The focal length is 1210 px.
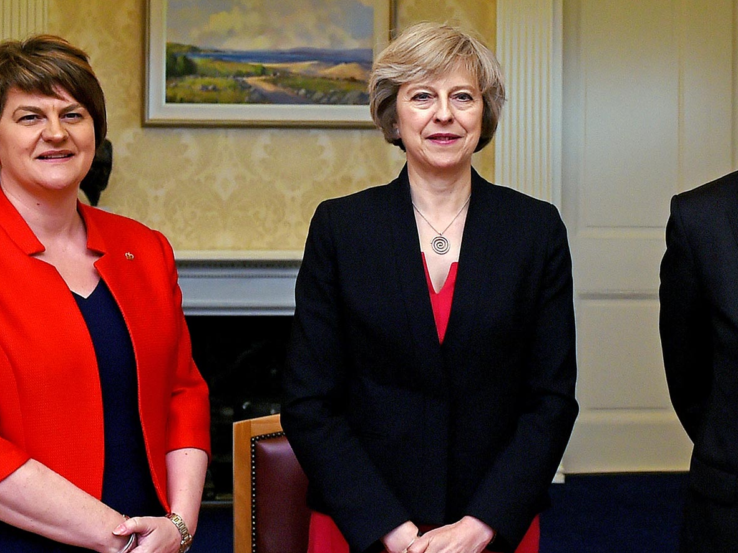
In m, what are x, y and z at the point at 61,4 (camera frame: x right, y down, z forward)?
(-1.51, -1.34, 6.17)

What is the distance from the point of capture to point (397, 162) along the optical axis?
20.5 ft

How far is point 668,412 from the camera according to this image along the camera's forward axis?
6365 mm

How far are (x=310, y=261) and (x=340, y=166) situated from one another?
4.24 metres

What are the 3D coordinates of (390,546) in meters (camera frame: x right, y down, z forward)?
(0.03, 0.41, 1.84)

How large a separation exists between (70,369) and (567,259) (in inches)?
32.9

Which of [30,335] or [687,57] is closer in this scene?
[30,335]

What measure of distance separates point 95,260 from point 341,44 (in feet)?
14.5

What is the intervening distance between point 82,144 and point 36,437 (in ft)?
1.45

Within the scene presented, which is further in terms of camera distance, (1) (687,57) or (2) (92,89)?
(1) (687,57)

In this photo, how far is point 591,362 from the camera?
638cm

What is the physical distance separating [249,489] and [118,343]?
402 mm

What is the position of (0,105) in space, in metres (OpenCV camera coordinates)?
(-0.54, -0.25, 1.84)

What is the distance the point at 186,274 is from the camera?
19.0 feet

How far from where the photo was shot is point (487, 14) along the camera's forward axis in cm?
629

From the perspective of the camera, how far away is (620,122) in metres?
6.46

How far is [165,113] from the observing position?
6.12 m

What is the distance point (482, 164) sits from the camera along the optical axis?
6.31m

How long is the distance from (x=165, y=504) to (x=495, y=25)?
15.8ft

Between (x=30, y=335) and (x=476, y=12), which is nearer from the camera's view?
(x=30, y=335)

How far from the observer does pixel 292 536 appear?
209 centimetres
